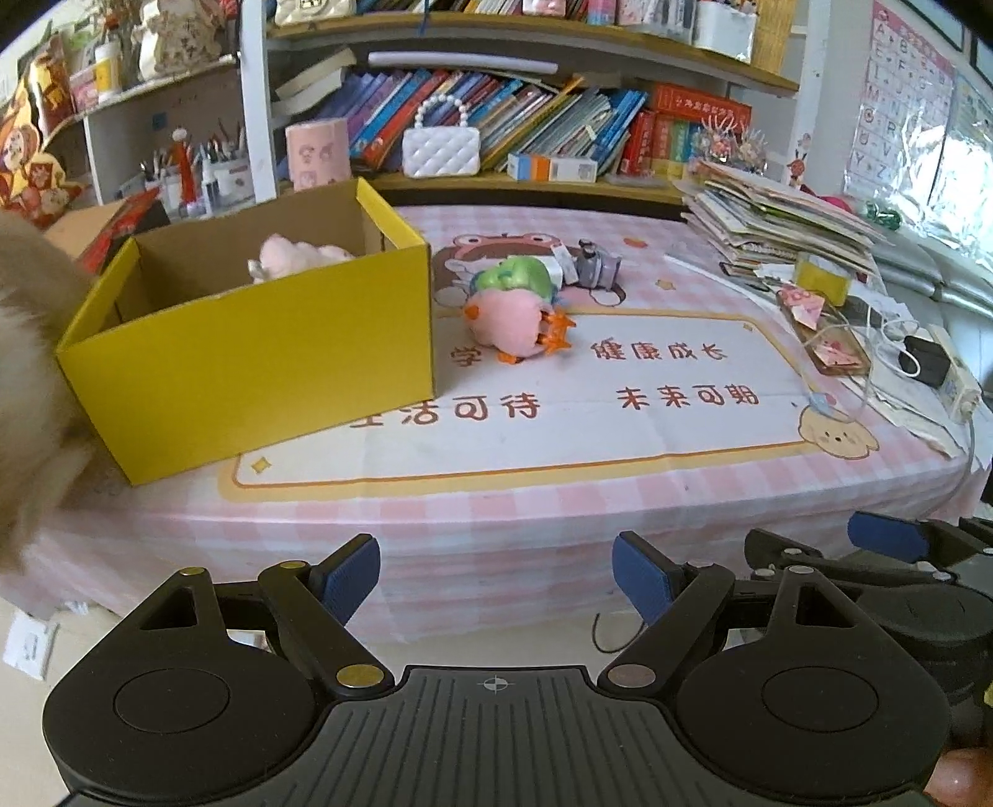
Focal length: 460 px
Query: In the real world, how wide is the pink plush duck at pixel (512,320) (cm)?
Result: My estimate is 5.7 centimetres.
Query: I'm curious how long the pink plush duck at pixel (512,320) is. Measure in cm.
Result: 8.3 centimetres end to end.
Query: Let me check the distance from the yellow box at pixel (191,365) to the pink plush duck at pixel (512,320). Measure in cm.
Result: Looks like 23.5 centimetres.
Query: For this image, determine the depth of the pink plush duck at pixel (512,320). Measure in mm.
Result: 356 millimetres, roughly.
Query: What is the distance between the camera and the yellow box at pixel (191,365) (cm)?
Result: About 22.9 centimetres.
